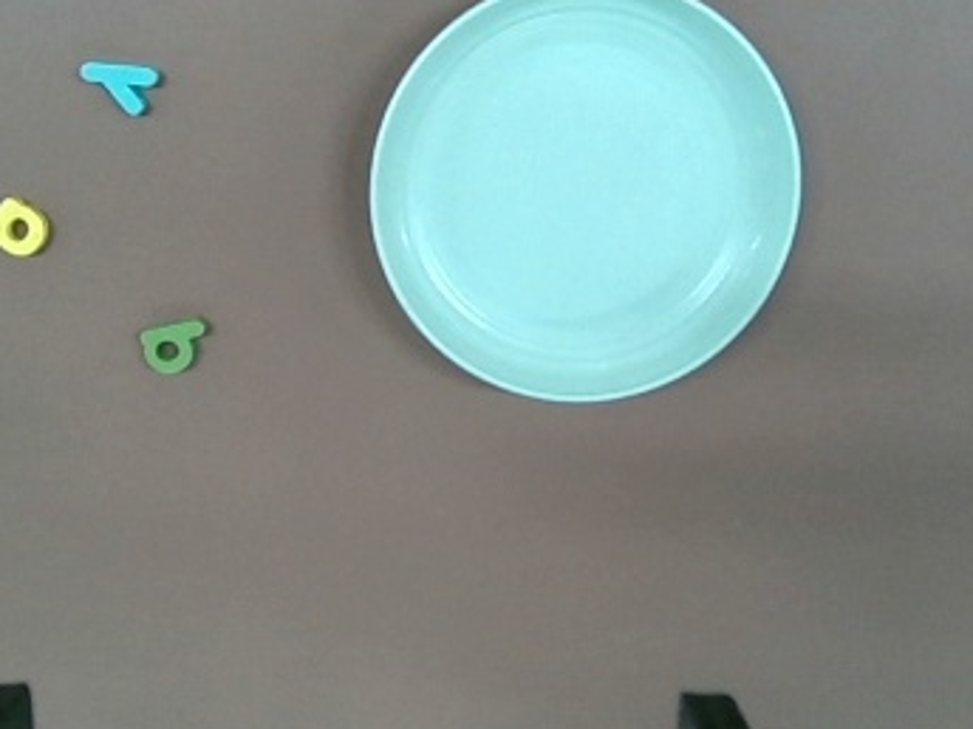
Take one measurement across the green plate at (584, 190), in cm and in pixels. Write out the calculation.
Real span ≈ 19.8 cm
Edges: (371, 187), (801, 187)
Apparent span = 801 - 371 = 430 px
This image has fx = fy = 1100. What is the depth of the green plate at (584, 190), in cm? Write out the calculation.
Depth = focal length * real span / apparent span = 1100 * 19.8 / 430 = 50.7 cm
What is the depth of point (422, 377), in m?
0.553
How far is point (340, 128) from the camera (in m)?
0.522
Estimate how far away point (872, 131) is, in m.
0.522
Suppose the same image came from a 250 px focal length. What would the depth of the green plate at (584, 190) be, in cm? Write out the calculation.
Depth = focal length * real span / apparent span = 250 * 19.8 / 430 = 11.5 cm
